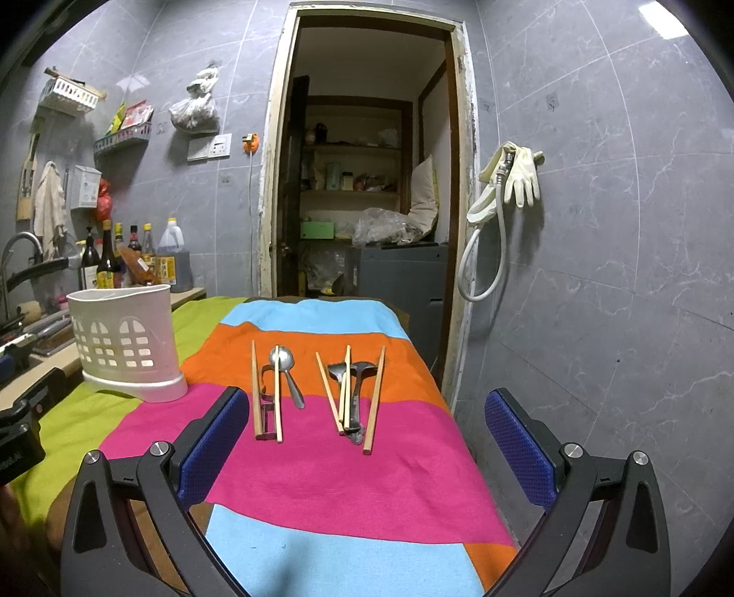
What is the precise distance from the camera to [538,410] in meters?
0.69

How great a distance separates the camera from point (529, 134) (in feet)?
2.21

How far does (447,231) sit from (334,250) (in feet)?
3.06

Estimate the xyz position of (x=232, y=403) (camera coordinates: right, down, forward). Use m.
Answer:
(-0.049, 0.036, 0.092)

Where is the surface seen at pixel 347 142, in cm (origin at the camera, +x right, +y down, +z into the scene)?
(-13.7, -131.2, 198.0)

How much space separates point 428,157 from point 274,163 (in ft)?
4.19

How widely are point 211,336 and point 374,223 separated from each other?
3.781 feet

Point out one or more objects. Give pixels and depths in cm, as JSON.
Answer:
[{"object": "striped cloth", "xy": [321, 464], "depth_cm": 20.4}]

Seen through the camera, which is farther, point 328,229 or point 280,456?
point 328,229

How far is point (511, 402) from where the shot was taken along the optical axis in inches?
3.54

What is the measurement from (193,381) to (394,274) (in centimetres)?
111.5

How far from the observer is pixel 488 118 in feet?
2.73

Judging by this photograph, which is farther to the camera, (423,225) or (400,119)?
(400,119)

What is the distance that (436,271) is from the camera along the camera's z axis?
1379 mm

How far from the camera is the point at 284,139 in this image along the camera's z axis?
0.89 metres

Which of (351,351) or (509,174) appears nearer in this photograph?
(351,351)

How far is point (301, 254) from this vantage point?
2074 millimetres

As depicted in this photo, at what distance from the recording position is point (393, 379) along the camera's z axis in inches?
13.84
